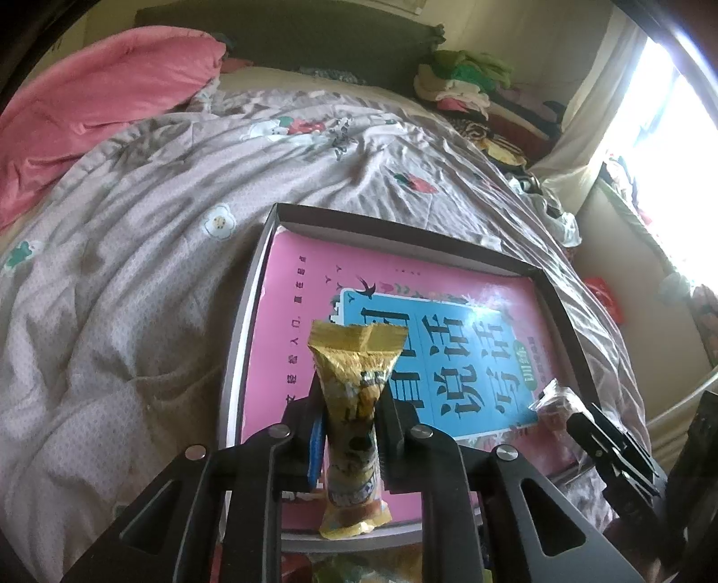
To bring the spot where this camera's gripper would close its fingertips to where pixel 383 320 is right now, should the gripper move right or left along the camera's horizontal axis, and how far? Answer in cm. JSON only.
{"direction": "right", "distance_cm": 2.2}

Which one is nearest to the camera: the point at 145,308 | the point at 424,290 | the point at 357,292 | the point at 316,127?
the point at 145,308

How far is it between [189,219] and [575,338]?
37.9cm

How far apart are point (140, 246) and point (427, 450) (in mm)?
218

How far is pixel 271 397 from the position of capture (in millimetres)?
147

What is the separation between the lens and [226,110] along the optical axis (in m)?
0.412

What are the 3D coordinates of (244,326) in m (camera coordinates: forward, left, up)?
(0.155, 0.064, -0.011)

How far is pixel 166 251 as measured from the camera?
0.162 meters

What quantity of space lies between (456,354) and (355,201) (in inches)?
8.20

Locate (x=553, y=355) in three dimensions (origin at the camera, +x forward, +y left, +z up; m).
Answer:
(0.231, -0.208, -0.050)

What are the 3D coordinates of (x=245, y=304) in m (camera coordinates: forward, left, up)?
(0.154, 0.063, 0.002)

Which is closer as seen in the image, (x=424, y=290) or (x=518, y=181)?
(x=424, y=290)

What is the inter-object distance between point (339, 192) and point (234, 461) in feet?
0.992

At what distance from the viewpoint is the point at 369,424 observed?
0.286 ft

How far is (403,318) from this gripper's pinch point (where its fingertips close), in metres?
0.091

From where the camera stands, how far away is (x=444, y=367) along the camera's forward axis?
191mm

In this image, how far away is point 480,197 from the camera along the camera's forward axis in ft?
1.478

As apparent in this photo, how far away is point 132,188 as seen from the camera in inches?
7.93

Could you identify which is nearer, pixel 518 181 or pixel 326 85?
pixel 326 85

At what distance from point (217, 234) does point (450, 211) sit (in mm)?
313

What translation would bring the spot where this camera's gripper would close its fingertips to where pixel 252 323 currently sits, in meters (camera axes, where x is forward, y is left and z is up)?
(0.038, 0.064, 0.024)

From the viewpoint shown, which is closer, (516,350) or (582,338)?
(516,350)

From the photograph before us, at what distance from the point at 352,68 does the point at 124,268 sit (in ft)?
6.209

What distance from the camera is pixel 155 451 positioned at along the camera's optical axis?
0.106 metres

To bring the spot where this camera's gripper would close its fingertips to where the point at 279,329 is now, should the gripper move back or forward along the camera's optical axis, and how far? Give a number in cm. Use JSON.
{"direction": "forward", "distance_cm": 4.3}

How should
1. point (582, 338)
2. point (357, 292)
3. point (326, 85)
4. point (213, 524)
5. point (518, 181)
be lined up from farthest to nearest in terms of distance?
point (518, 181) → point (326, 85) → point (582, 338) → point (357, 292) → point (213, 524)

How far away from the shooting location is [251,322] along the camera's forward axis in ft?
0.553
